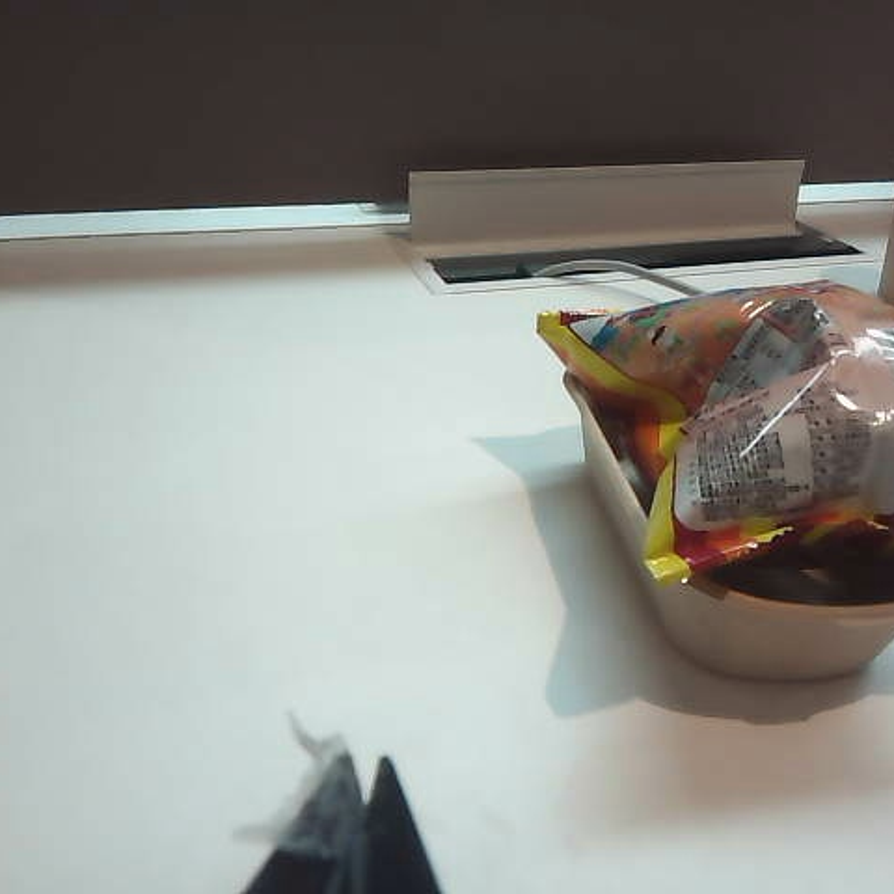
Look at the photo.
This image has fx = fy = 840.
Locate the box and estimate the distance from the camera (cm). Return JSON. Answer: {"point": [745, 624], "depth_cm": 27.2}
